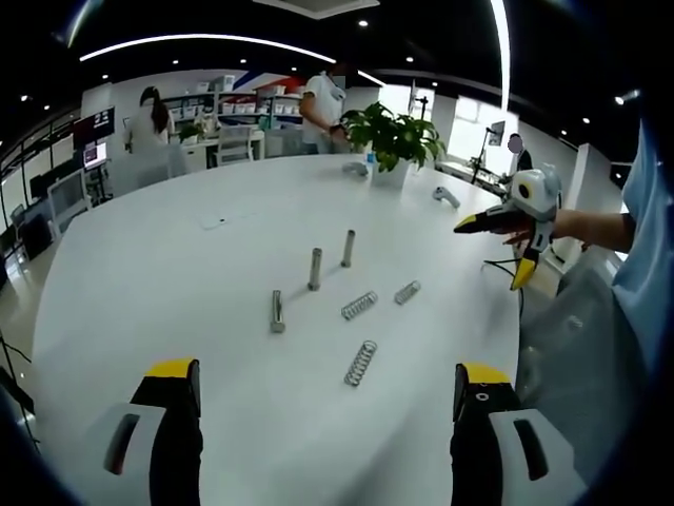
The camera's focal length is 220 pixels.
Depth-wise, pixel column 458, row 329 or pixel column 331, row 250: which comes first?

Pixel column 458, row 329

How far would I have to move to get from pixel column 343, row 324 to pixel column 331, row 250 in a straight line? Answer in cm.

Around 16.2 cm

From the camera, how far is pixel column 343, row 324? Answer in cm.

Around 25.4 cm

